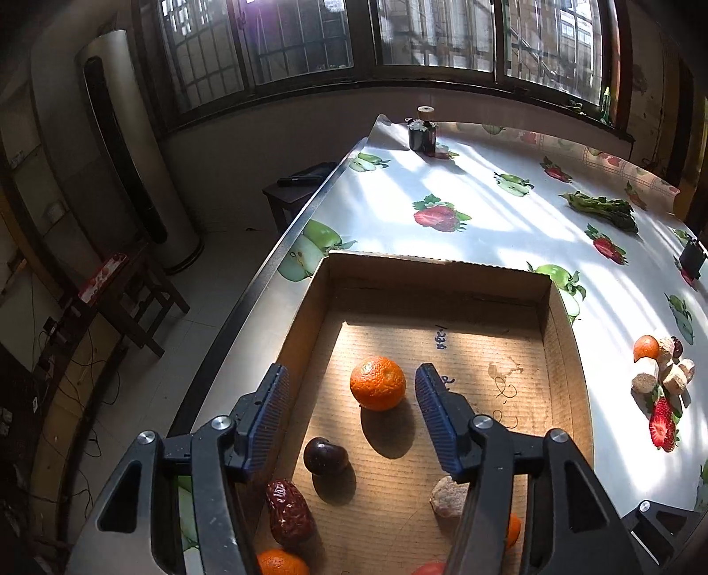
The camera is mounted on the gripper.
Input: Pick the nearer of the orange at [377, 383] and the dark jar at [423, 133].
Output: The orange
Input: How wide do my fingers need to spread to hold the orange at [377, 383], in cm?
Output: 3.5 cm
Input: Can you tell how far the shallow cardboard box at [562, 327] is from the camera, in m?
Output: 0.165 m
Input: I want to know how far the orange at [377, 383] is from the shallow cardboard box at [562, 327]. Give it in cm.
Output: 15.1 cm
